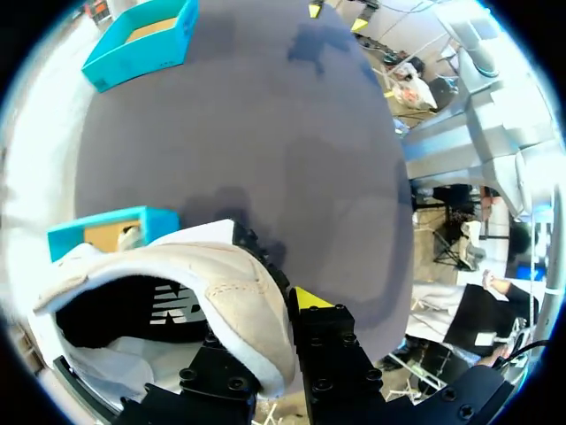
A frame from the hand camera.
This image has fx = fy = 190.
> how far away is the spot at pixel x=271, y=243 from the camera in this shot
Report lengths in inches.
15.0
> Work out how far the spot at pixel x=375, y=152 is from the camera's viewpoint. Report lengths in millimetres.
455
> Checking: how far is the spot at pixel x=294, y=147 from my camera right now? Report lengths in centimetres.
39.6
